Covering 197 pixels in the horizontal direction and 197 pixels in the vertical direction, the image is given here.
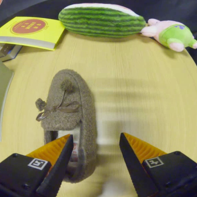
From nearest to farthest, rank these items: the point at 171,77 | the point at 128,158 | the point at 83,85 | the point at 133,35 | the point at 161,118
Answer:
the point at 128,158, the point at 83,85, the point at 161,118, the point at 171,77, the point at 133,35

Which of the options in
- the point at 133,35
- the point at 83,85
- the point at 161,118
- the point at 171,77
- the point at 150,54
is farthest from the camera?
the point at 133,35

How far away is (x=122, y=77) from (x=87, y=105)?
13.2cm

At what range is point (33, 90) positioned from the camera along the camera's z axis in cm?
25.5

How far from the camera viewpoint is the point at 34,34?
24.9 centimetres

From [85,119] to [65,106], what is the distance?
3.9 cm

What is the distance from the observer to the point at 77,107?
16.2cm

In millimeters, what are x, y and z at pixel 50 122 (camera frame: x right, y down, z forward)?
(-73, 43, 151)

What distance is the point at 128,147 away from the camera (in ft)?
0.356

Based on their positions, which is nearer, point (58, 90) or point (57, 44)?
point (58, 90)

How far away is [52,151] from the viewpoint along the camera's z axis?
0.318 ft

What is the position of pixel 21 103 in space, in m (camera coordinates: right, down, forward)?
(-0.209, 0.017, 0.242)

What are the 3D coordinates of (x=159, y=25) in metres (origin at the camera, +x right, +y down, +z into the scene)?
(0.215, -0.284, 0.244)

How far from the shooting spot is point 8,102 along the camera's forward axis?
24.5 cm

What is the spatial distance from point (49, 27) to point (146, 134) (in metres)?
0.489

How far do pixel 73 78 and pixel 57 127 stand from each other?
0.099m

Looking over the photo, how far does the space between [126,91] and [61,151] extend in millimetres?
196

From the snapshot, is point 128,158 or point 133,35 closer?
point 128,158

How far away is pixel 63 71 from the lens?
0.668 ft

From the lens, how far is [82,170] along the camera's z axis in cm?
12.0

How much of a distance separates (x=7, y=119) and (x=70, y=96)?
23.8 centimetres

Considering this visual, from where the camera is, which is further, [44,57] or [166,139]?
[44,57]

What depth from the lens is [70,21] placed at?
0.251m
